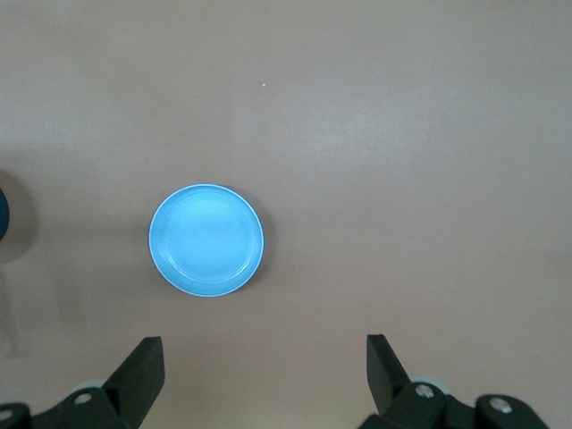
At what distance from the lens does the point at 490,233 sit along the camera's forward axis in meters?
0.606

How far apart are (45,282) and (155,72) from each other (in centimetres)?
42.8

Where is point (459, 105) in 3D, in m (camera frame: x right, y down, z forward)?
(0.289, -0.187, 0.578)

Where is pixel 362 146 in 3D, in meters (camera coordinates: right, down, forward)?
(0.126, -0.119, 0.589)

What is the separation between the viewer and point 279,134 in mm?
588

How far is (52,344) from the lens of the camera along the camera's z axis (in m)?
0.642

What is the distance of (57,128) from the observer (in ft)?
1.935

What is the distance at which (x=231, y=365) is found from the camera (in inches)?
25.34

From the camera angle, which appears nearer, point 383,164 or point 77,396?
point 77,396

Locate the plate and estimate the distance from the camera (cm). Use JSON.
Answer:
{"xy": [206, 240], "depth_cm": 60.5}

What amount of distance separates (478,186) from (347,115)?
10.20 inches

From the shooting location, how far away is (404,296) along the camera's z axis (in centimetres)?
62.3

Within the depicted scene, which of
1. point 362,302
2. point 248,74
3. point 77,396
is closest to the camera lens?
point 77,396

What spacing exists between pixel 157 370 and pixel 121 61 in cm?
58.4

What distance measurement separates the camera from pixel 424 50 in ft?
1.860

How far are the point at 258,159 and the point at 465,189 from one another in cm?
36.1

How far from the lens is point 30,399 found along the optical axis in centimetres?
65.6
